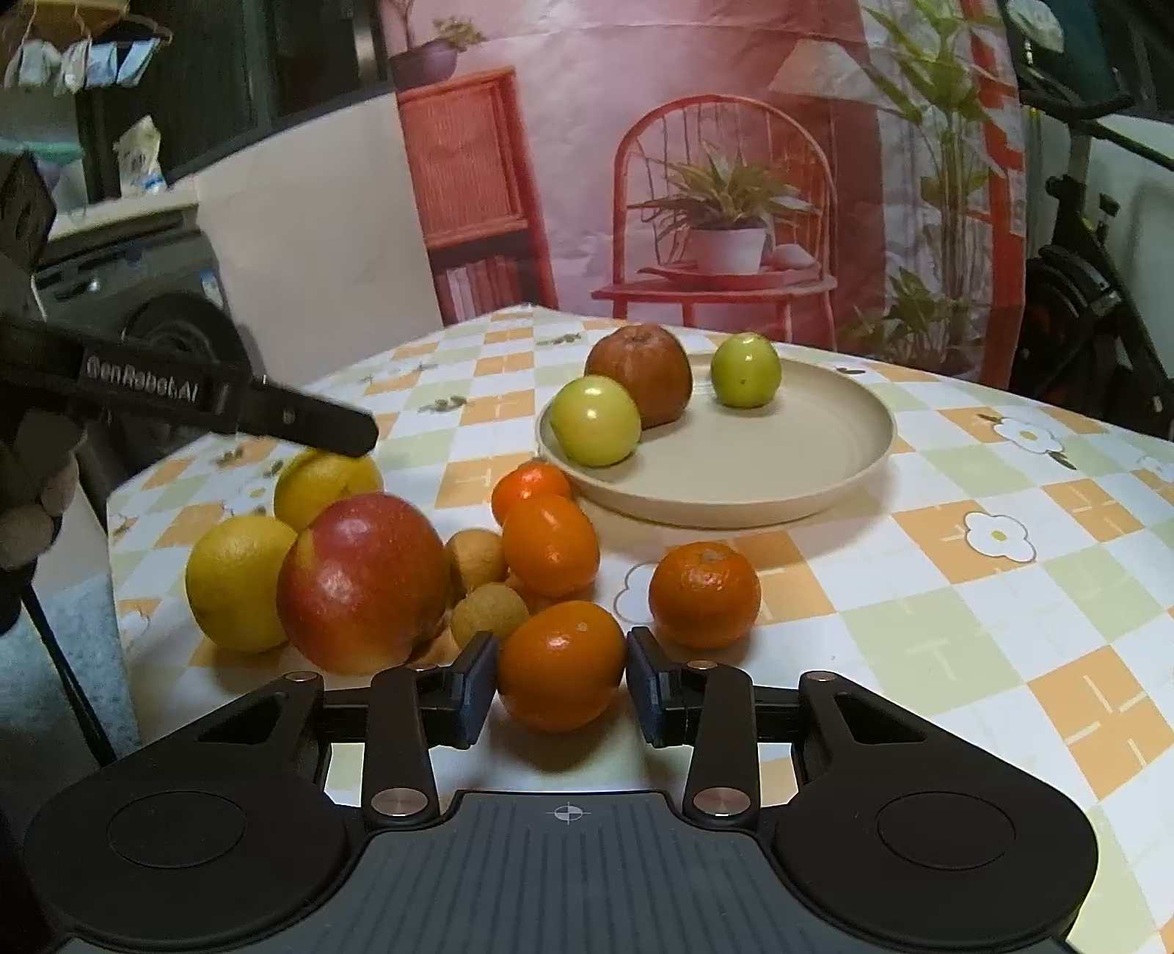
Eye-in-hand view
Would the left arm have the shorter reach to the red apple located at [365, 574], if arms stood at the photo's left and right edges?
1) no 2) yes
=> 2
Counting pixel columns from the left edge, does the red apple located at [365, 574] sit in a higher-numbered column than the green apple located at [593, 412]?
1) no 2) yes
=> 1
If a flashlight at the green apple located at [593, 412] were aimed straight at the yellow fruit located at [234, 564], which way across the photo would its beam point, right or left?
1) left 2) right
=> 1
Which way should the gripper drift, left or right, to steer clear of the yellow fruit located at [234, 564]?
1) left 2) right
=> 2
